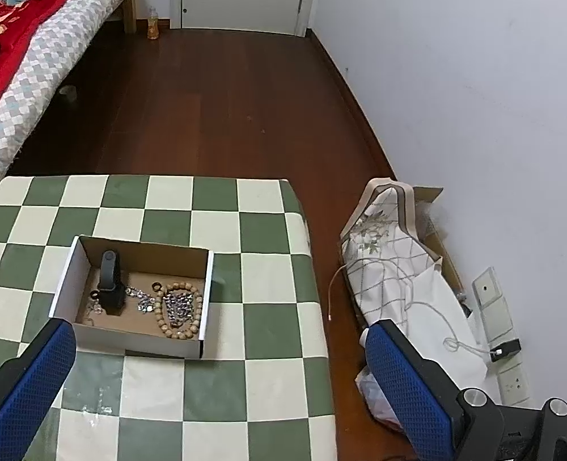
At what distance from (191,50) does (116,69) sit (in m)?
0.475

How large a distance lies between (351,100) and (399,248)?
3.267 feet

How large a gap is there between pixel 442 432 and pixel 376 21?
63.03 inches

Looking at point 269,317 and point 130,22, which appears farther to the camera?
point 130,22

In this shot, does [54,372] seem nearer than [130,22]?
Yes

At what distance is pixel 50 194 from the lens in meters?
0.501

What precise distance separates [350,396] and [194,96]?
54.42 inches

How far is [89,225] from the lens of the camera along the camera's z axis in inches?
19.01

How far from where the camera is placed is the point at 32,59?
724 millimetres

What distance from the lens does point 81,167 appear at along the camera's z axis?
112.0 centimetres

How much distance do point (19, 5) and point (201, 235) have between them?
62.48 inches

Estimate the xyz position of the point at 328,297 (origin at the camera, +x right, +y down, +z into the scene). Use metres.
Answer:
(0.134, 0.194, 1.014)

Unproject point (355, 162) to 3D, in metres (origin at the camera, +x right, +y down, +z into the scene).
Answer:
(0.308, -0.283, 1.440)

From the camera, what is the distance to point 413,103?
1140mm

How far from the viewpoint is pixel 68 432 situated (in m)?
0.303

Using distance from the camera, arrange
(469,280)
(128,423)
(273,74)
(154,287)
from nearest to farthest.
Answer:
1. (128,423)
2. (154,287)
3. (469,280)
4. (273,74)

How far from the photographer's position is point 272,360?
426mm

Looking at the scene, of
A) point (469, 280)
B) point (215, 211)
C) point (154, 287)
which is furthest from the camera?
point (469, 280)

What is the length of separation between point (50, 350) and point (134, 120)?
4.795 ft

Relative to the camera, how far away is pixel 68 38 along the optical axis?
87.9cm

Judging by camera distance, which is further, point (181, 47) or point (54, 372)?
point (181, 47)

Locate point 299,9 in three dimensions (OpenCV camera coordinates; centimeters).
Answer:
(17.0, -147.4, 203.3)

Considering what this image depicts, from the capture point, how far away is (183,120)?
1.389 meters
